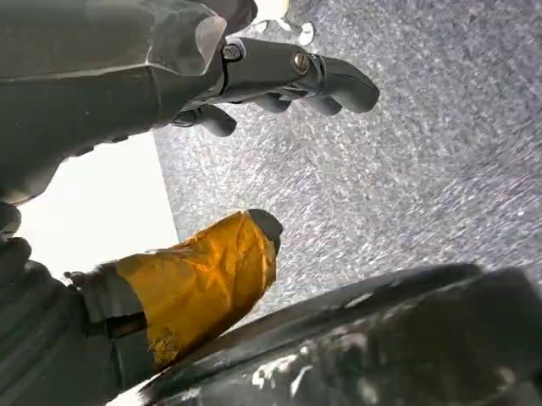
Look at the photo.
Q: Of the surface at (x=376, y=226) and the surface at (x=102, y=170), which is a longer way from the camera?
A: The surface at (x=102, y=170)
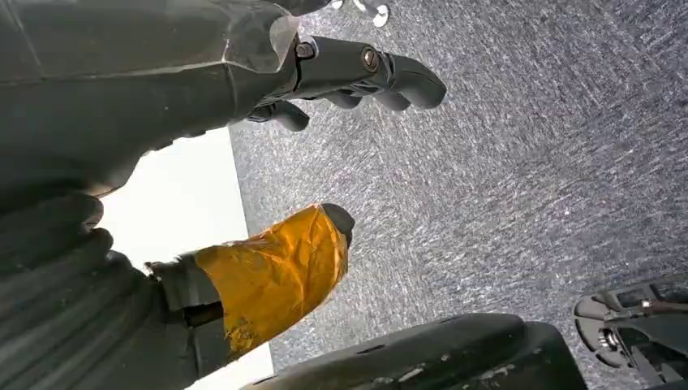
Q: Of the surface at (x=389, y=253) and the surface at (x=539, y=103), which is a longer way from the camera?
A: The surface at (x=389, y=253)
